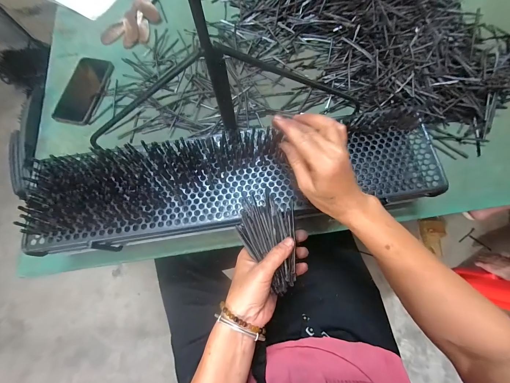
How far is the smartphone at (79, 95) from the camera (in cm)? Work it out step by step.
Opposite edges: (100, 59), (67, 123)
Real size across the view ≈ 15.4 cm
Apparent size = √((100 - 67)² + (123 - 59)²) = 72 px
Focal length ≈ 220 px
Depth = focal length · real size / apparent size = 220 · 15.4 / 72 = 47.1 cm
